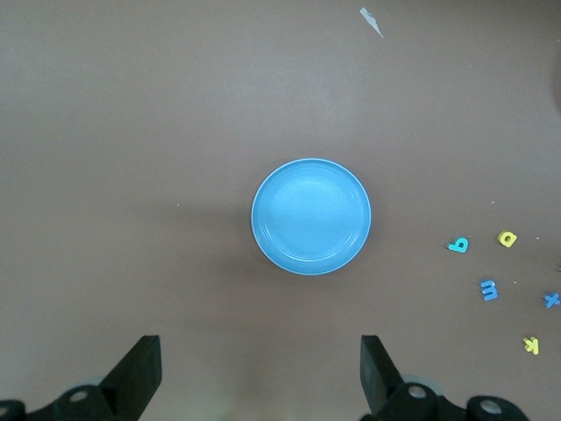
Prompt: Determine the physical width of the blue plate at pixel (x=310, y=210). Use metres.
Response: Approximately 0.195 m.

Prompt: From the camera, how far is the blue plate at pixel (x=310, y=210), in metres?
Response: Approximately 0.574 m.

